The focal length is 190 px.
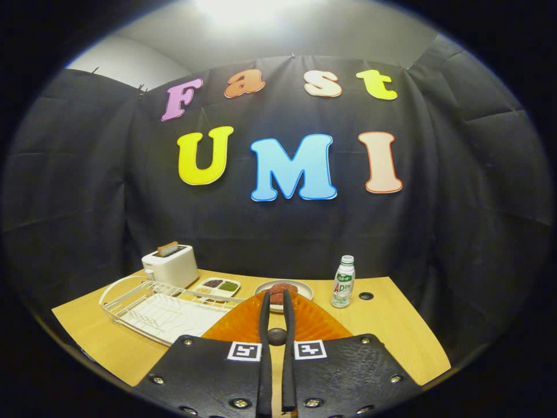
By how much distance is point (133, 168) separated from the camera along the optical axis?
33.56 inches

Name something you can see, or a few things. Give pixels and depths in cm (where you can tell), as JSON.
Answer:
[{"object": "wooden counter", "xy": [401, 337], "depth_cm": 28.9}, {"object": "white wire dish rack", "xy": [157, 307]}, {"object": "bottle", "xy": [344, 282], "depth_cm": 47.2}, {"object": "orange ribbed plate", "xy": [244, 325]}, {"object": "white toaster", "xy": [172, 266], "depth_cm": 55.9}, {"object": "divided tray", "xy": [218, 285], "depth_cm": 63.4}]

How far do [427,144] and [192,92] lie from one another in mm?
1252

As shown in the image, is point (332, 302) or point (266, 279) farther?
point (266, 279)

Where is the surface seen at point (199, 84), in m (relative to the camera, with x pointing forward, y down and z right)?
(0.797, -0.836, -0.456)

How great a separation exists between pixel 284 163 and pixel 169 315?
748mm

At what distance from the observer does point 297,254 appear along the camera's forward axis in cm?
75.0

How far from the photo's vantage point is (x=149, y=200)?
0.856 metres

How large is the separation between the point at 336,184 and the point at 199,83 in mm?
1009

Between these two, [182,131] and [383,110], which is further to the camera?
[182,131]

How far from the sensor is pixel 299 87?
723mm

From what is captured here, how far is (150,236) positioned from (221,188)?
1.724ft

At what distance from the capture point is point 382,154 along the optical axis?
671 mm

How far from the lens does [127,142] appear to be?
845 millimetres

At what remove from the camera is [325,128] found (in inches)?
28.04

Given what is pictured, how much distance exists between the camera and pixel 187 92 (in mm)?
806

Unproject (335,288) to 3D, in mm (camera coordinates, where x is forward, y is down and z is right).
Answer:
(494, 264, 168)
